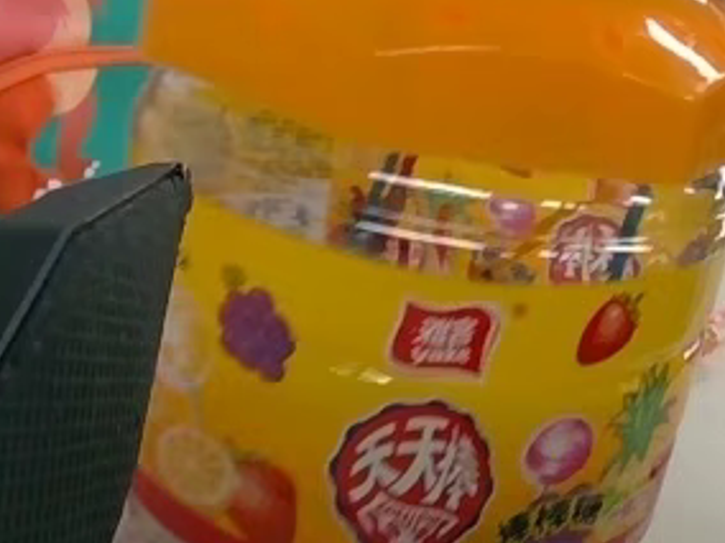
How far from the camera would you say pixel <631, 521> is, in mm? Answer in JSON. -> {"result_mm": 228}
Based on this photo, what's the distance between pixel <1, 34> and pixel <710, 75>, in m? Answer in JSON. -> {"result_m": 0.358}
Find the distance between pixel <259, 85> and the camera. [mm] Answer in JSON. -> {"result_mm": 180}
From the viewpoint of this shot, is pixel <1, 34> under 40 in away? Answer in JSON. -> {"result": true}
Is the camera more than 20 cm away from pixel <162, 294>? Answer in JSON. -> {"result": false}
